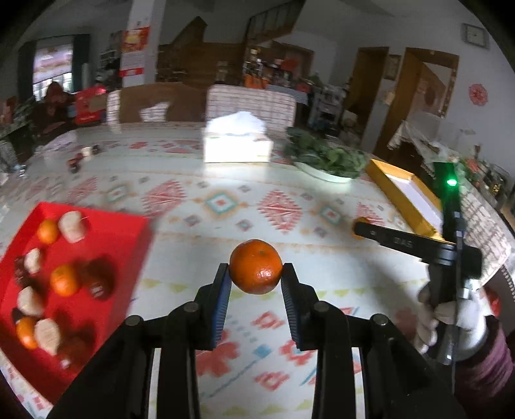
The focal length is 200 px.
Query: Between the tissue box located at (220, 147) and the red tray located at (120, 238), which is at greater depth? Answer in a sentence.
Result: Depth comparison of the tissue box located at (220, 147) and the red tray located at (120, 238): the farther is the tissue box.
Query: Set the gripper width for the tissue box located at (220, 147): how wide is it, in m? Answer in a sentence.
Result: Edge to edge, the tissue box located at (220, 147) spans 0.054 m.
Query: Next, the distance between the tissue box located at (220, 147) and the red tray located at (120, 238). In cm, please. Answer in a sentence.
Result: distance from the tissue box located at (220, 147) to the red tray located at (120, 238) is roughly 24.3 cm
